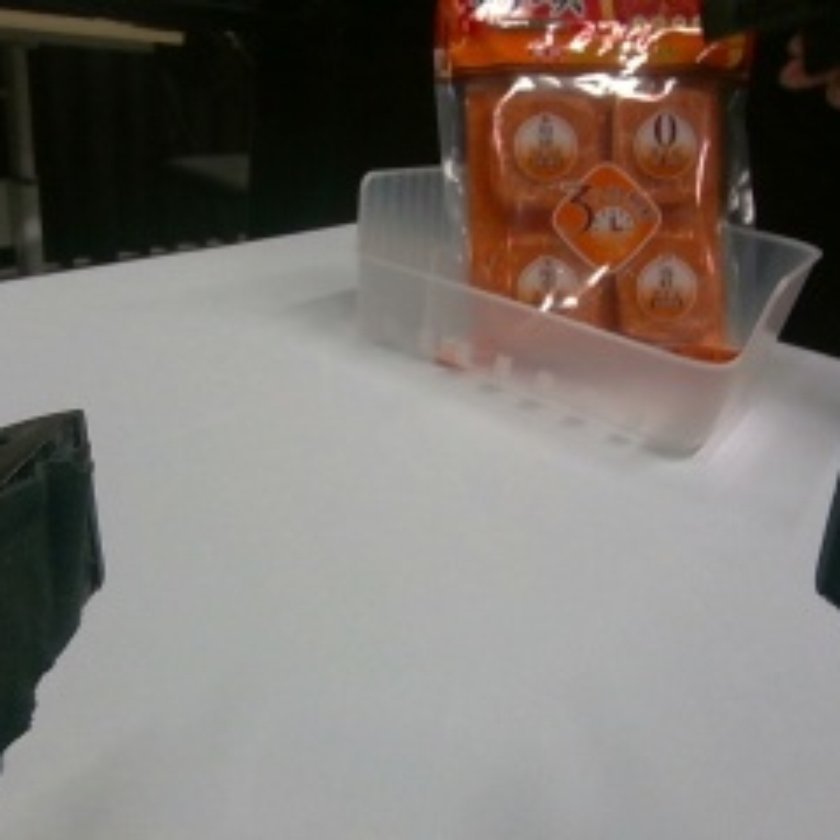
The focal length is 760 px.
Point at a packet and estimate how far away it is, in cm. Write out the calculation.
Location: (593, 96)
Edge pixels: (449, 180), (747, 180)
Apparent size = 747 - 449 = 298 px
Actual size ≈ 17.1 cm
Depth = focal length · actual size / apparent size = 760 · 17.1 / 298 = 43.6 cm
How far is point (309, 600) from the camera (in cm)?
24.6
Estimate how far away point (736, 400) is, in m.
0.384
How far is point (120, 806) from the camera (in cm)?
17.3
